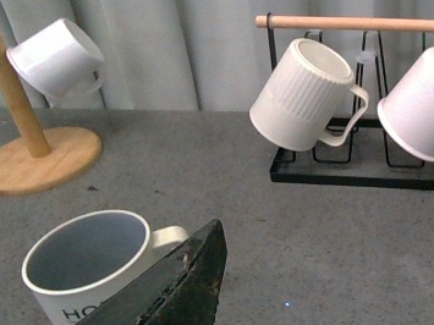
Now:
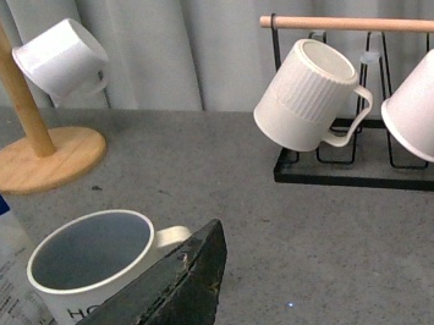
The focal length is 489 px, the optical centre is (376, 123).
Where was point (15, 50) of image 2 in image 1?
[9, 50]
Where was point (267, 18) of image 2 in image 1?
[262, 18]
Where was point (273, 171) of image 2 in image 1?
[269, 171]
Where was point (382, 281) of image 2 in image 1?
[378, 280]
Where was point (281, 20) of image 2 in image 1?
[277, 19]
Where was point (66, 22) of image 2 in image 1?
[61, 22]
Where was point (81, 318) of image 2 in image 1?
[78, 319]
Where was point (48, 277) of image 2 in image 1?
[43, 278]
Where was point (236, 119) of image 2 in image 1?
[232, 118]
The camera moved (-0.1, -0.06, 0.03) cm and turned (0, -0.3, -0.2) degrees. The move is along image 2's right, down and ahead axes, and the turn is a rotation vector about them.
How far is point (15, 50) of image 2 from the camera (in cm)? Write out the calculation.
In image 1: (9, 50)
Lens distortion: too large to triangulate
Estimated depth ≈ 53.4 cm
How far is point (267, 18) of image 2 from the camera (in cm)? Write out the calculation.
In image 1: (262, 18)
Lens distortion: small
Without the rotation = (262, 18) rotated by (0, 0.3, 0.2) degrees = (265, 18)
Shift in x = 265 - 267 = -2 px, too small to triangulate
Estimated depth ≈ 54.5 cm
